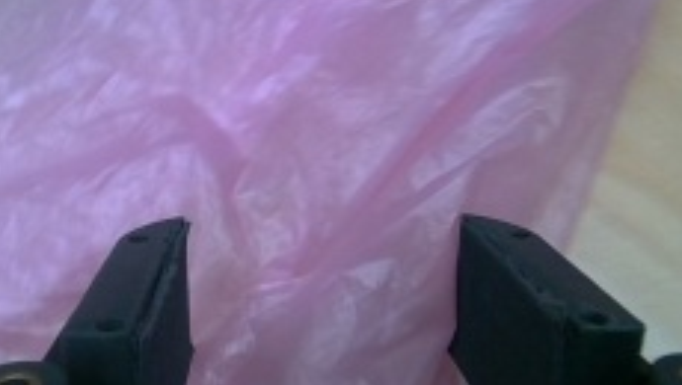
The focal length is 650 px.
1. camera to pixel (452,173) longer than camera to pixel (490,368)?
yes
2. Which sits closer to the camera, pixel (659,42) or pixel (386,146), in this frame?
pixel (386,146)
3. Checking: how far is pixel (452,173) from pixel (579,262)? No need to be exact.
~3 cm
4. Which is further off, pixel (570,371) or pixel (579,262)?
pixel (579,262)
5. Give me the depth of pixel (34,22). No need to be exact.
~13 cm
